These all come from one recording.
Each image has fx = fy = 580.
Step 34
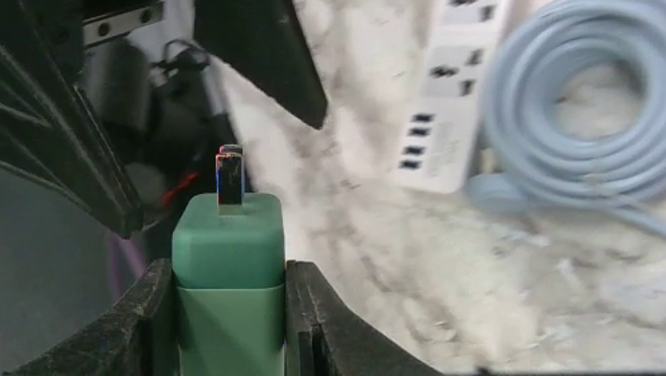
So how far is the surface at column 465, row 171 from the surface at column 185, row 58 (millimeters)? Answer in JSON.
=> {"result_mm": 318}
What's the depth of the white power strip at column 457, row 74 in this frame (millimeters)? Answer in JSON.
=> {"result_mm": 375}
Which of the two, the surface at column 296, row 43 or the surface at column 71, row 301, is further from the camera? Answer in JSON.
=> {"result": "surface at column 71, row 301"}
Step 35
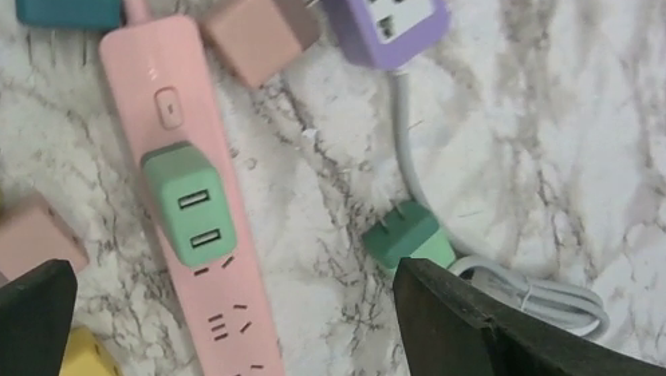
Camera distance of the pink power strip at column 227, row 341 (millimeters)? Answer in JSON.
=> {"result_mm": 307}
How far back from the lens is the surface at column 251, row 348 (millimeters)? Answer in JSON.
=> {"result_mm": 316}
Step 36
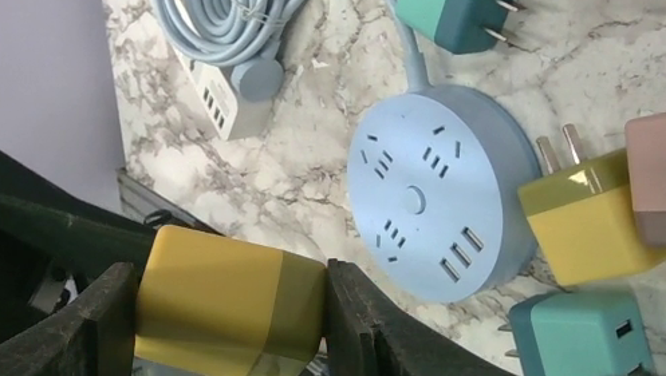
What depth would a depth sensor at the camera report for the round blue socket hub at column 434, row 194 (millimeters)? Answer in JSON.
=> {"result_mm": 290}
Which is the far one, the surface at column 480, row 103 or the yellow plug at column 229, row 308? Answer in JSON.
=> {"result": "surface at column 480, row 103"}
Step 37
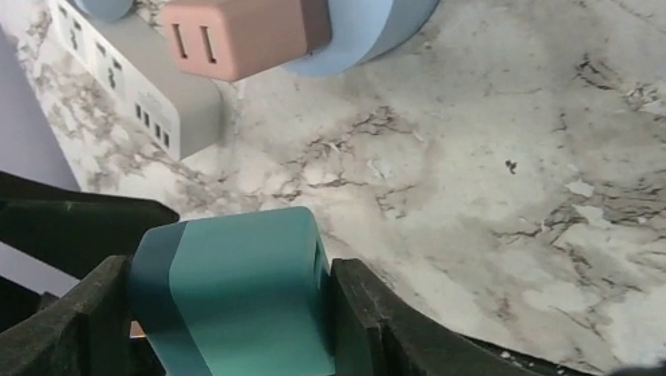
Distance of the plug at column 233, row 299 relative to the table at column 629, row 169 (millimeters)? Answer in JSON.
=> {"result_mm": 134}
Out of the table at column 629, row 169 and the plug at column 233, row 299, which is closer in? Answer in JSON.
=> {"result": "plug"}
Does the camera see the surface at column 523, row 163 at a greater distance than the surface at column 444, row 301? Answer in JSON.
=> {"result": false}
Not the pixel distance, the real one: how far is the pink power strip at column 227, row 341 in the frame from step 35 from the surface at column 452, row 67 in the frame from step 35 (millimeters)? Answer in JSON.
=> {"result_mm": 206}
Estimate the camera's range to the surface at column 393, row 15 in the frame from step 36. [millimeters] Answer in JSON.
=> {"result_mm": 295}
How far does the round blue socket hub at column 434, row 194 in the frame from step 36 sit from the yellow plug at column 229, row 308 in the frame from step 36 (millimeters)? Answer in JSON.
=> {"result_mm": 177}
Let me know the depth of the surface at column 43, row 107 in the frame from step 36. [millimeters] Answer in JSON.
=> {"result_mm": 767}
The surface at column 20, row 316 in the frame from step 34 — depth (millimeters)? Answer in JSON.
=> {"result_mm": 599}
